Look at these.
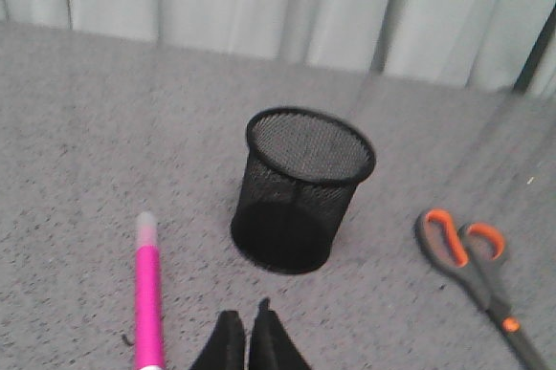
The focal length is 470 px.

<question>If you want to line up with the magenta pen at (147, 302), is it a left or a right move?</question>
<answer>left</answer>
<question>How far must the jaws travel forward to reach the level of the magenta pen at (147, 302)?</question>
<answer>16.1 cm</answer>
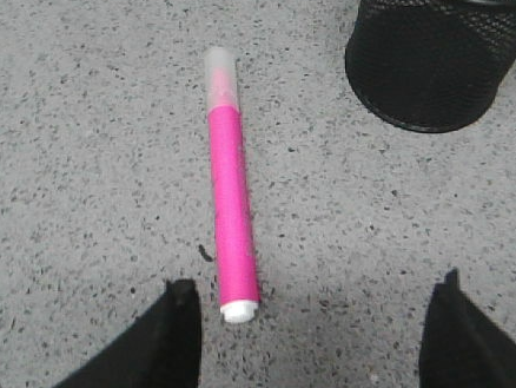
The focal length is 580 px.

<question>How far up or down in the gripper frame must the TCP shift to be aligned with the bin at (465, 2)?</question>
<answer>5.0 cm up</answer>
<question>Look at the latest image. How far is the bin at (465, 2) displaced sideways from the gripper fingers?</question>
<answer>5.4 cm to the right</answer>
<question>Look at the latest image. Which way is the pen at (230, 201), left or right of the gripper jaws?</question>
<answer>left</answer>
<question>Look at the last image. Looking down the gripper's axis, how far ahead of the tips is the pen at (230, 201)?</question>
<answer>12.9 cm</answer>
